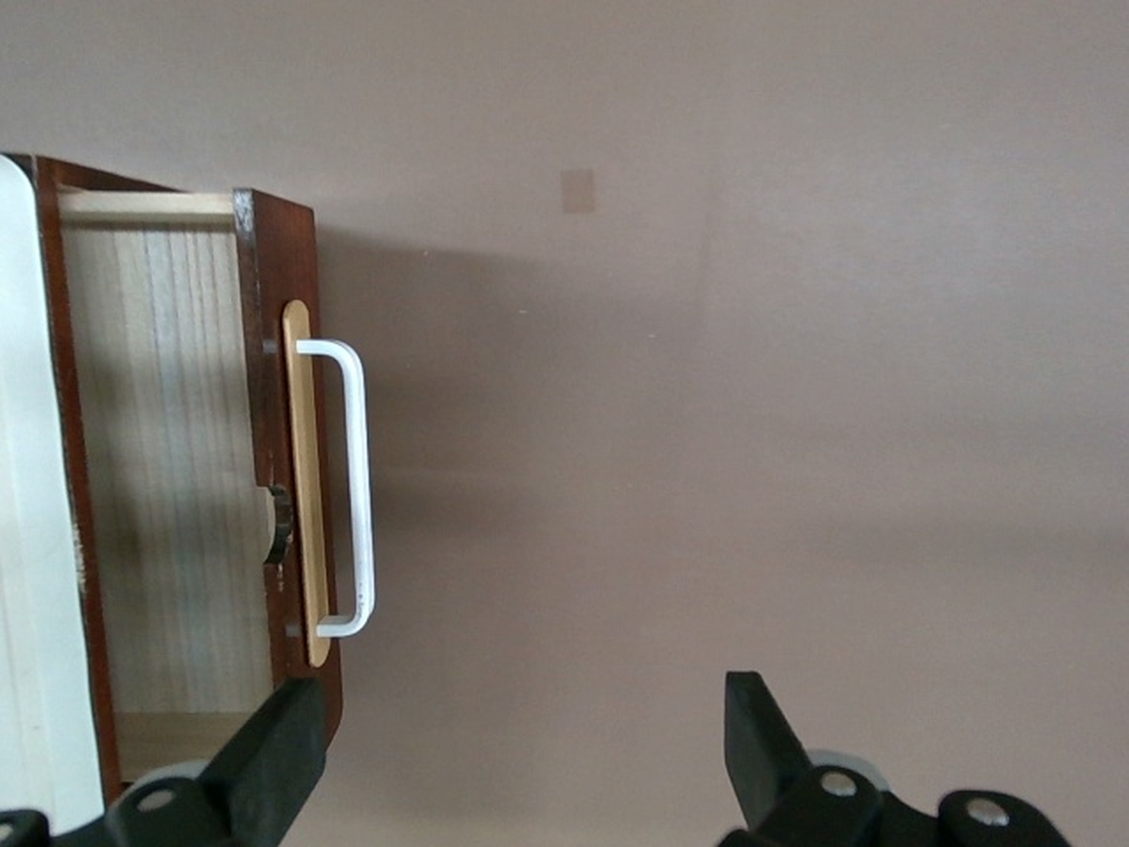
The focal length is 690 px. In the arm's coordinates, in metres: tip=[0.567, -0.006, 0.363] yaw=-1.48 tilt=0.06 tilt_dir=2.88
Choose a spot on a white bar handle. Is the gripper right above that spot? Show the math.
White bar handle: pixel (336, 625)
Going straight down, the gripper lands at: (559, 398)
Gap right in the picture ≈ -0.137 m
Gap up in the picture ≈ -0.119 m
Picture right, in the arm's axes = (cos(yaw), sin(yaw)) = (cos(-1.48), sin(-1.48)) = (0.091, -0.996)
Picture up, in the arm's axes = (-sin(yaw), cos(yaw)) = (0.996, 0.091)
Move = gap right · picture right + gap up · picture up = -0.137 · (0.091, -0.996) + (-0.119) · (0.996, 0.091) = (-0.131, 0.126) m
Goal = tip + move = (0.567, -0.006) + (-0.131, 0.126) = (0.436, 0.120) m
Length of the move = √((-0.131)² + 0.126²) = 0.182 m
Lined up (within 0.02 m)? 0.182 ≥ 0.02, so no
